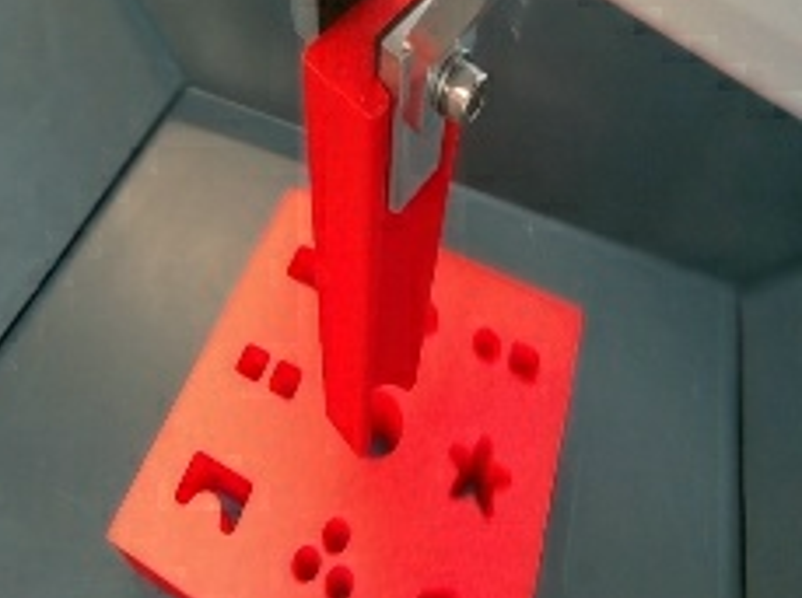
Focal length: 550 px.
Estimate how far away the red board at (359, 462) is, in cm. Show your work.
Physical size ≈ 22.5 cm
Opposite edges: (186, 388), (540, 540)
Size in the image = √((540 − 186)² + (540 − 388)²) = 385 px
Distance from the camera = focal length × physical size / size in the image = 550 × 22.5 / 385 = 32.1 cm
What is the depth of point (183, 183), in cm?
51.0
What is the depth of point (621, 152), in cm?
42.9
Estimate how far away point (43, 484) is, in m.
0.378
